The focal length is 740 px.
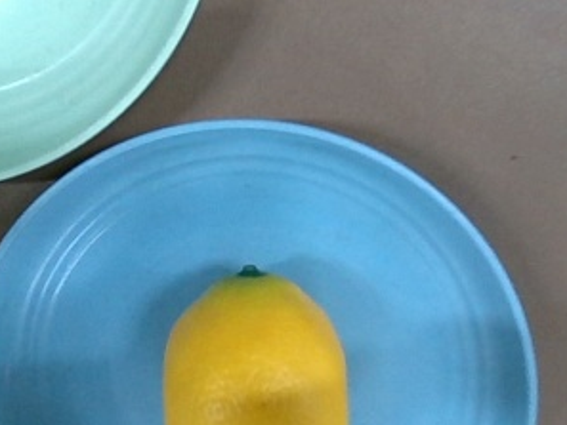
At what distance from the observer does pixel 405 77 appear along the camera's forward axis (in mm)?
250

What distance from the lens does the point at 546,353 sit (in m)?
0.265

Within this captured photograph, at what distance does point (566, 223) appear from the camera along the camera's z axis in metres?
0.256

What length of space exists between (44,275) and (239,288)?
6.9cm

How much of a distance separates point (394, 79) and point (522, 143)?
0.163 feet

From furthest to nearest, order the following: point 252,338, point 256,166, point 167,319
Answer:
point 167,319 → point 256,166 → point 252,338

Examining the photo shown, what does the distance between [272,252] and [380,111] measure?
0.061 metres

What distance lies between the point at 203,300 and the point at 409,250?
0.069 metres

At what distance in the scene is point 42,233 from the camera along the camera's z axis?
0.242 metres

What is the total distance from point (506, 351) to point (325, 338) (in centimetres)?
6.5

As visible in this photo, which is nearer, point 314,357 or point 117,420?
point 314,357

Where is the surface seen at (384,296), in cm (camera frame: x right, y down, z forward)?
(3.5, 2.9, 25.1)

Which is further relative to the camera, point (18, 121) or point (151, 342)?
point (151, 342)

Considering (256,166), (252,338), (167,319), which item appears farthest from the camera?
(167,319)

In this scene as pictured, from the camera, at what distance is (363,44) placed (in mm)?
249

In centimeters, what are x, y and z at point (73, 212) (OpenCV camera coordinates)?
(-6.8, 0.0, 24.2)

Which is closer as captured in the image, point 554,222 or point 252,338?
point 252,338

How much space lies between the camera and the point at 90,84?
0.775 feet

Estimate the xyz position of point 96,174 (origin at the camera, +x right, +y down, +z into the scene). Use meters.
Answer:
(-0.059, -0.012, 0.236)

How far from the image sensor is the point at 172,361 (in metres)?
0.223

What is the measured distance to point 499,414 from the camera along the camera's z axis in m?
0.249

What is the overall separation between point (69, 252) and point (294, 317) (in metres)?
0.082

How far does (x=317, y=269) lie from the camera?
252mm
